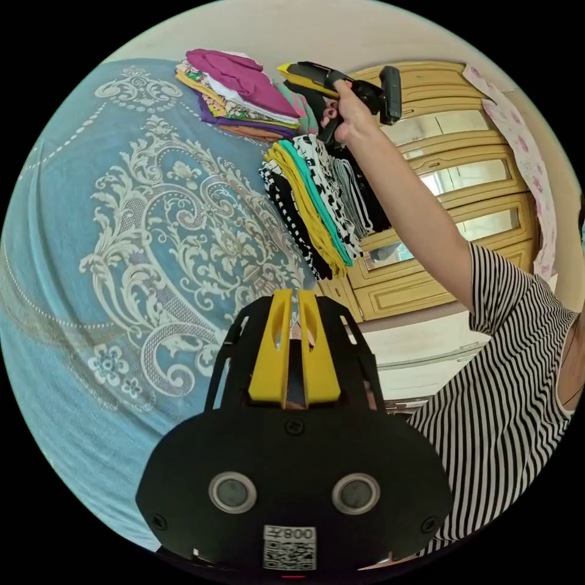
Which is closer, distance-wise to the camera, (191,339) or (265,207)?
(191,339)

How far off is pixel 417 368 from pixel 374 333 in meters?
1.137

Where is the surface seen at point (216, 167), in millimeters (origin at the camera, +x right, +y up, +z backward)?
(-224, 369, -373)

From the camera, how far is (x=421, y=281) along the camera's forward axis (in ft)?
5.429

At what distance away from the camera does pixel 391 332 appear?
211.0 cm

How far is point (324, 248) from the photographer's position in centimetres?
60.9

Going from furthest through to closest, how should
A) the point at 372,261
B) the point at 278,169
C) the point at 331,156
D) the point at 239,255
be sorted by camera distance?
the point at 372,261, the point at 331,156, the point at 278,169, the point at 239,255

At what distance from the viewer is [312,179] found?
1.697ft

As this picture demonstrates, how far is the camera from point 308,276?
65.2cm

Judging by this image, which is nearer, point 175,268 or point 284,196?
point 175,268

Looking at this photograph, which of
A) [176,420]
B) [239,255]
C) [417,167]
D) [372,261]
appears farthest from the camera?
[372,261]

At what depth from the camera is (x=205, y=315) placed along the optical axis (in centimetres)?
29.4

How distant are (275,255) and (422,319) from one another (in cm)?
221.2

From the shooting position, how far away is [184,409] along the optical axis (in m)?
0.208

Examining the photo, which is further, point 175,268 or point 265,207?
point 265,207

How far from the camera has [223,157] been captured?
15.96 inches

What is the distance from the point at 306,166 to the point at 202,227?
1.417 ft

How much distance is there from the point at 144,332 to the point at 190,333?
0.081 m

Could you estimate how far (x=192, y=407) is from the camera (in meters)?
0.220

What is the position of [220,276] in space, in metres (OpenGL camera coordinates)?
(-0.158, 0.044, -0.342)

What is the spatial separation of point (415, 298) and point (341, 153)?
1808mm

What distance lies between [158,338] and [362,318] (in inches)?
98.35

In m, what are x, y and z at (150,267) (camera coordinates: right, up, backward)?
(-0.245, 0.051, -0.226)
